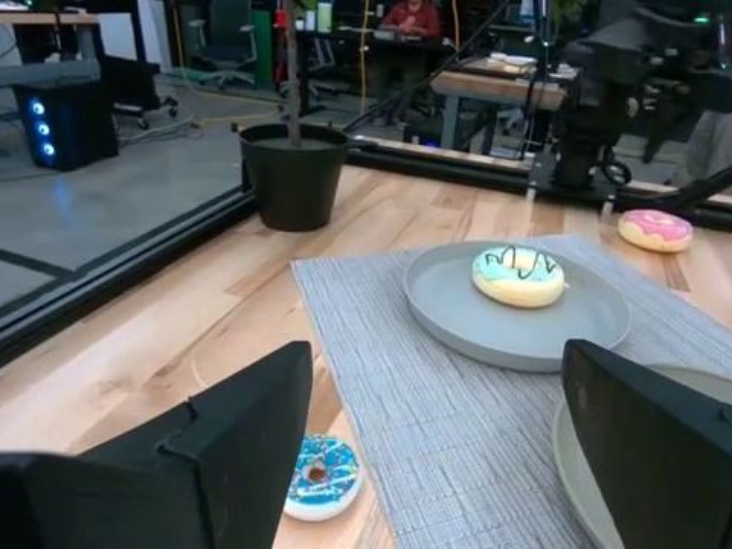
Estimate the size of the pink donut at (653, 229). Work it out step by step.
Real size ≈ 8.2 cm
Opposite edges: (620, 223), (691, 238)
Apparent size = √((691 − 620)² + (238 − 223)²) = 73 px
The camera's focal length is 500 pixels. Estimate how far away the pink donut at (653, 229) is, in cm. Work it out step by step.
Depth = focal length × real size / apparent size = 500 × 8.2 / 73 = 56.2 cm
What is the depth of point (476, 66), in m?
1.817
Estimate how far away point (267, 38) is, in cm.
483.5
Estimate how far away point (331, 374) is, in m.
0.351
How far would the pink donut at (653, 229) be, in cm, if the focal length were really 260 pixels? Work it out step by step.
Depth = focal length × real size / apparent size = 260 × 8.2 / 73 = 29.2 cm
